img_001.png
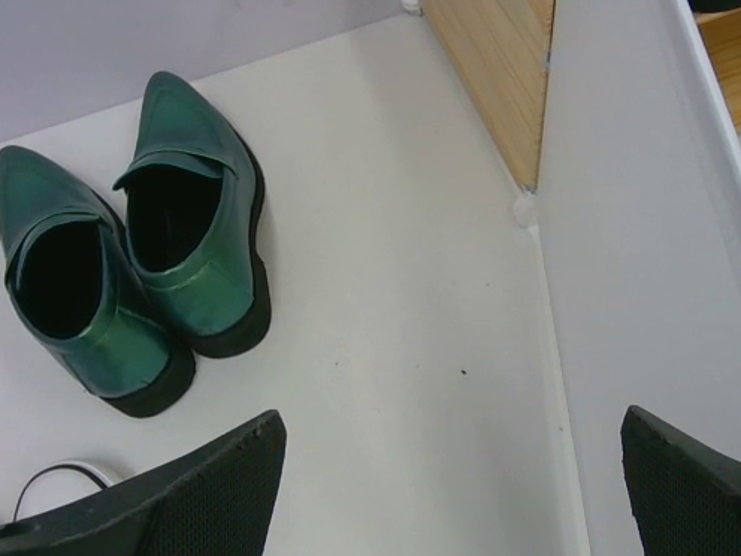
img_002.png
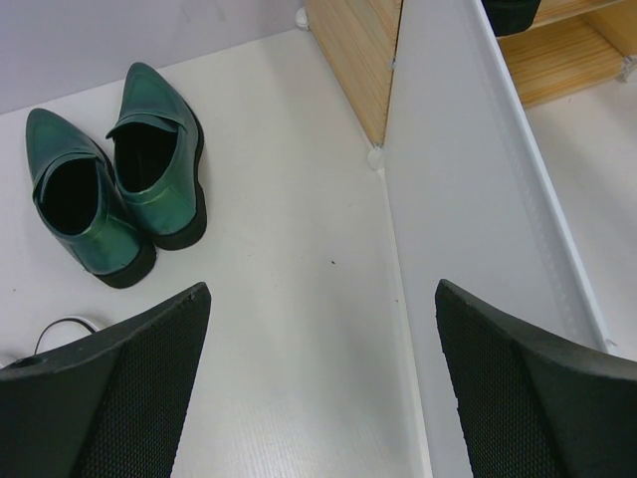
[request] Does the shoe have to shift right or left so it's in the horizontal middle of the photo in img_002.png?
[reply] right
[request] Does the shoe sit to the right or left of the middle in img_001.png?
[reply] left
